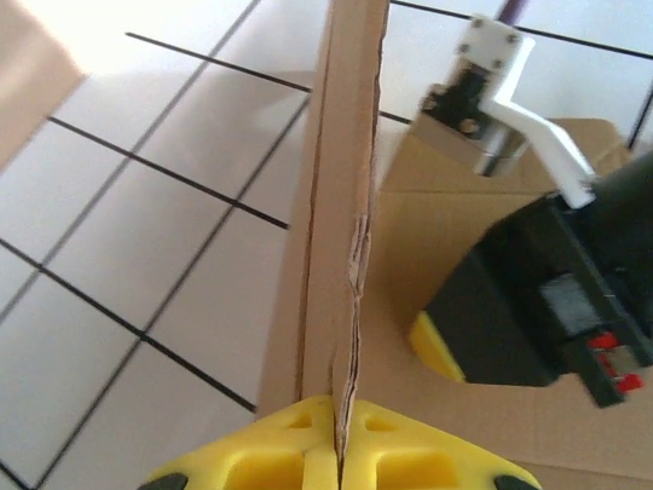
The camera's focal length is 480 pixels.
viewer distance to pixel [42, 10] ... 35 centimeters
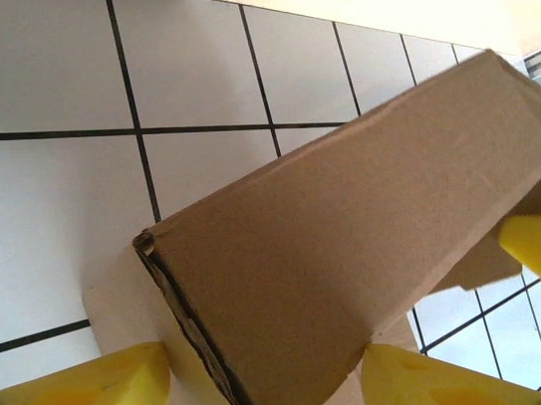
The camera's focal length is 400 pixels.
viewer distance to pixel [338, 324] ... 9 centimeters
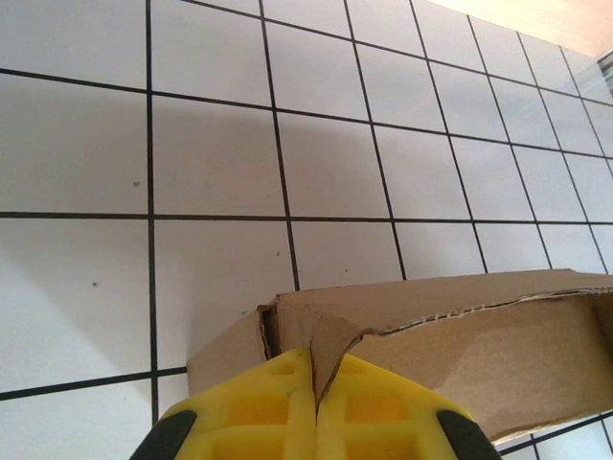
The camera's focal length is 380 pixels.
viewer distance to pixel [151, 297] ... 24 centimeters
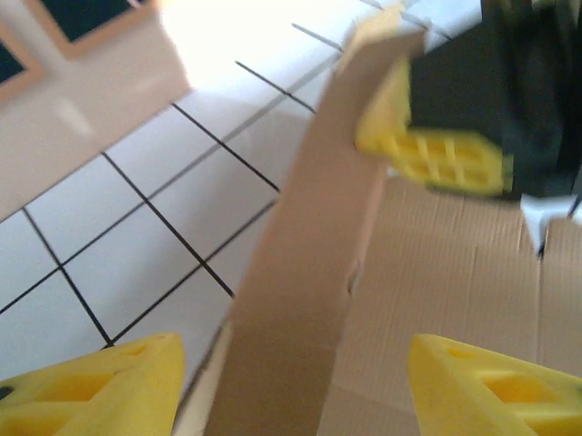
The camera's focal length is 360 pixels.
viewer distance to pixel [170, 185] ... 37 centimeters
